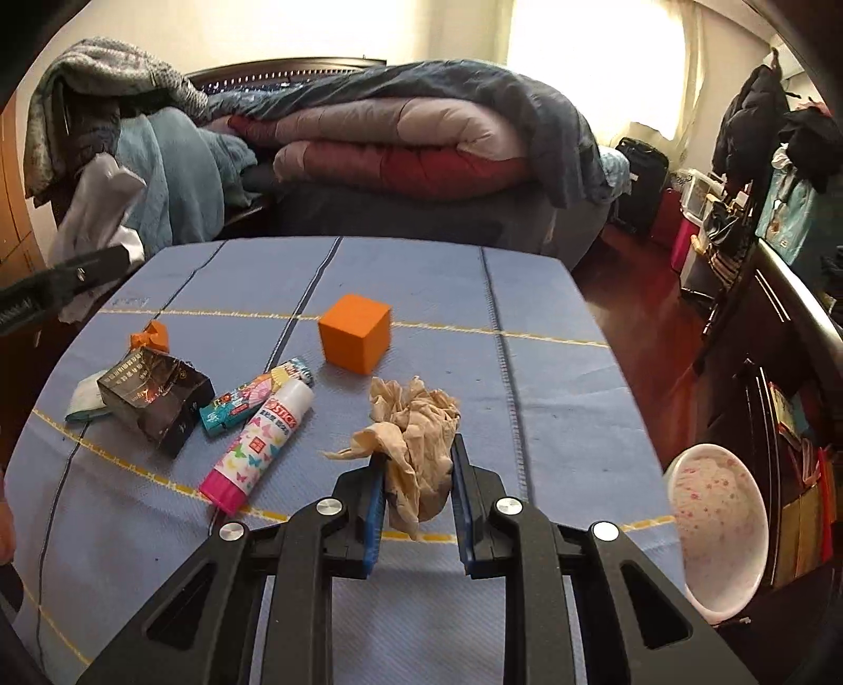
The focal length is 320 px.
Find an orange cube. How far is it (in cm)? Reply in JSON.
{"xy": [356, 332], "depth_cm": 19.1}
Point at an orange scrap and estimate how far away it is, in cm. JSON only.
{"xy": [153, 335], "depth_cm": 20.1}
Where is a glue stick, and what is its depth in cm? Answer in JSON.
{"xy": [264, 438], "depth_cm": 15.3}
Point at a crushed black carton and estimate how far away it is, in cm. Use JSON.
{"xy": [158, 395], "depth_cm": 15.9}
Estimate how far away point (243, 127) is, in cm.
66.9
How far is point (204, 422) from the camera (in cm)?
16.5
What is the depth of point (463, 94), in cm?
34.1
